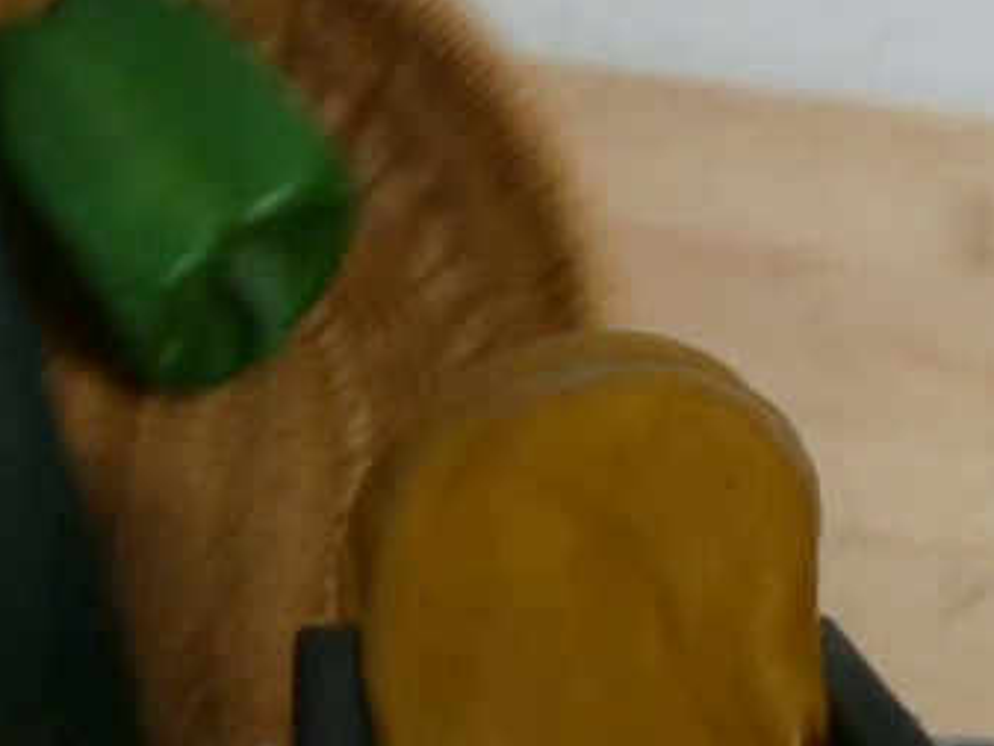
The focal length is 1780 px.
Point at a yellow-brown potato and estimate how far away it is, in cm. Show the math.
Location: (582, 558)
Endpoints: (368, 677), (819, 653)
Size in the image = √((819 − 368)² + (677 − 653)²) = 452 px
Physical size ≈ 4.3 cm
Distance from the camera = focal length × physical size ÷ size in the image = 1780 × 4.3 ÷ 452 = 16.9 cm
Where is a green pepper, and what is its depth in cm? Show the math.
Location: (175, 166)
Endpoints: (56, 238), (293, 94)
Size in the image = √((293 − 56)² + (238 − 94)²) = 277 px
Physical size ≈ 5.9 cm
Distance from the camera = focal length × physical size ÷ size in the image = 1780 × 5.9 ÷ 277 = 37.9 cm
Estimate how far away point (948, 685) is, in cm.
42.5
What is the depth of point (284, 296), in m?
0.407
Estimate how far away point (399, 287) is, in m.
0.413
